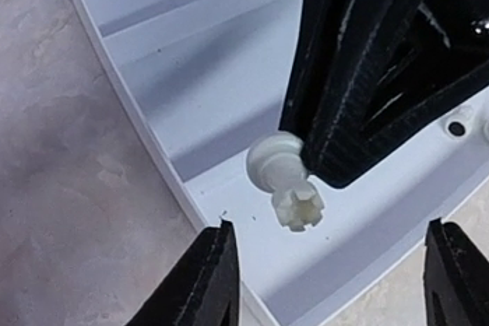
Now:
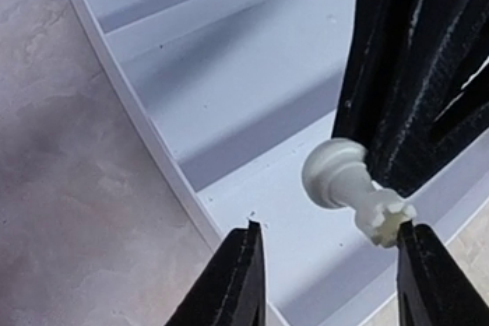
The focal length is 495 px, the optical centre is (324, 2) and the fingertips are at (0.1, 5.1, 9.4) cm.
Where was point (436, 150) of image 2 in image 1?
[368, 145]
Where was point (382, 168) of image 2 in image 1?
[313, 159]
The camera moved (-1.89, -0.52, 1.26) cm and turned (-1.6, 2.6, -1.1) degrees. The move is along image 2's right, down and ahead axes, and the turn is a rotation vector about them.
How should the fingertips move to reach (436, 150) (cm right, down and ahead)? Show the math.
Same point in image 1: (368, 145)
Lens distortion: small
Without the rotation = (368, 145) rotated by (1.6, -2.6, 1.1) degrees = (343, 130)
Disparity in x = 343 - 436 = -93 px
Pixels from centre = 343 - 324 = 19 px
Depth = (focal length · move right - pixels from centre · move ahead) / disparity = (495 · (-1.89) - 19 · 1.26) / (-93) = (-935.55 - 23.94) / (-93) = -959.49 / (-93) = 10.3 cm
Right of the camera ≈ 2.5 cm
Down from the camera ≈ 3.2 cm
From the fingertips = (right, down, depth) - fingertips = (2.5, 3.2, 10.3) - (0.1, 5.1, 9.4) = (2.4, -1.9, 0.9) cm
Between the fingers? no
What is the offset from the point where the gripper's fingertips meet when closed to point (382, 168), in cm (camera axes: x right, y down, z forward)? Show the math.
Same point in image 1: (313, 159)
Lens distortion: small
Without the rotation = (313, 159) rotated by (1.6, -2.6, 1.1) degrees = (288, 144)
Disparity in x = 288 - 382 = -94 px
Pixels from centre = 288 - 324 = -36 px
Depth = (focal length · move right - pixels from centre · move ahead) / disparity = (495 · (-1.89) - (-36) · 1.26) / (-94) = (-935.55 - (-45.36)) / (-94) = -890.19 / (-94) = 9.5 cm
Right of the camera ≈ 1.2 cm
Down from the camera ≈ 3.3 cm
From the fingertips = (right, down, depth) - fingertips = (1.2, 3.3, 9.5) - (0.1, 5.1, 9.4) = (1.1, -1.8, 0.1) cm
Between the fingers? maybe
